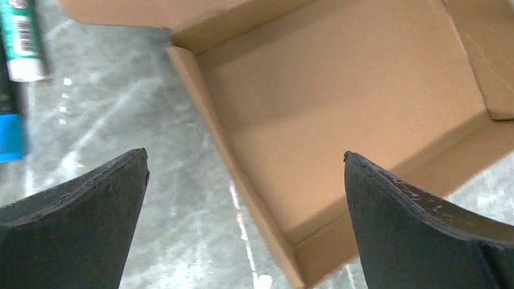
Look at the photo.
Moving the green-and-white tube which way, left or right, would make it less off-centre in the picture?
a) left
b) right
b
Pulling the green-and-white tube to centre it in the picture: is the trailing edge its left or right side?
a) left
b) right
a
